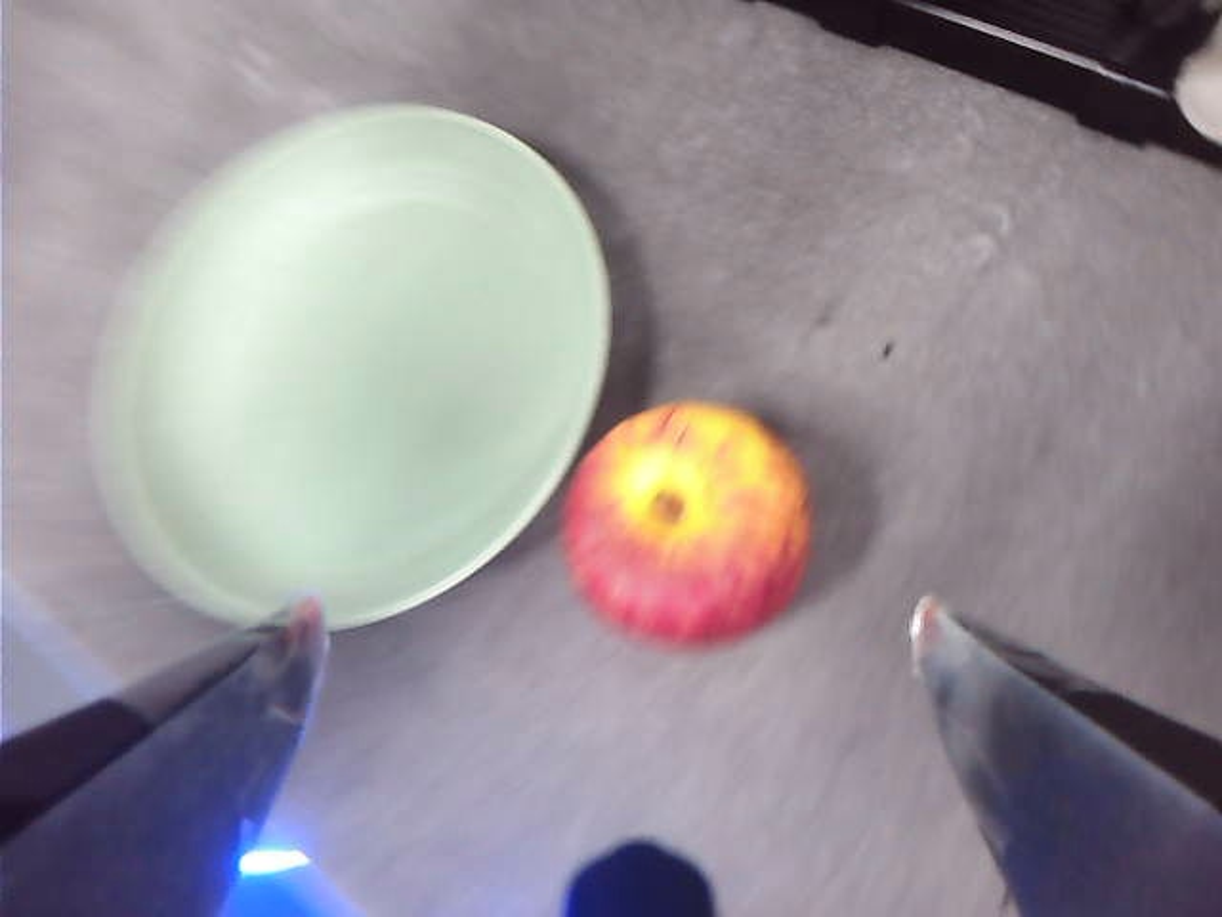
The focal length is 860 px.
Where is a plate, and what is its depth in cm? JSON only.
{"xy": [352, 354], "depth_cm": 34.4}
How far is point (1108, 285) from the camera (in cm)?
28.2
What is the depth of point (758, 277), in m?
0.312
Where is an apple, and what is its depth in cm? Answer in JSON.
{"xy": [688, 518], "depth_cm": 23.2}
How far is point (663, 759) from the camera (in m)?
0.278
